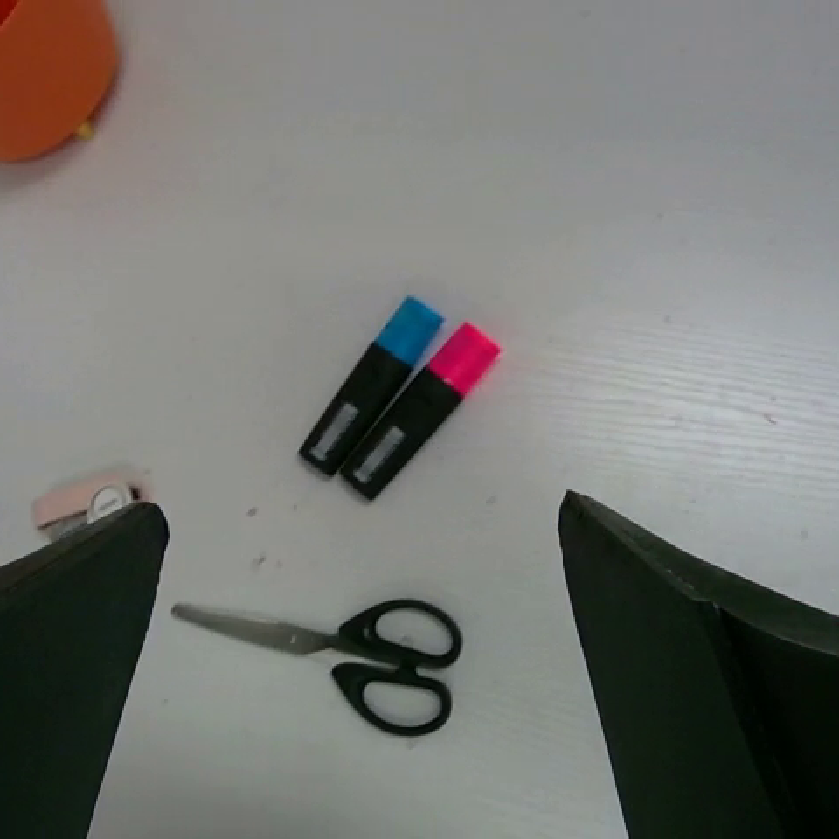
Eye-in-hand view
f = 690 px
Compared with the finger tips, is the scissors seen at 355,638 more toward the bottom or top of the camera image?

bottom

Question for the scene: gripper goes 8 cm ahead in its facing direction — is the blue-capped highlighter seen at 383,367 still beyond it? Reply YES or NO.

YES

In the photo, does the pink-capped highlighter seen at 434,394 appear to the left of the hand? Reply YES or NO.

NO

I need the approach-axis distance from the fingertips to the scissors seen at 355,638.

6 cm

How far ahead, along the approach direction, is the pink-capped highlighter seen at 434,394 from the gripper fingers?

16 cm

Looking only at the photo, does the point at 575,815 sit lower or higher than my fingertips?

lower

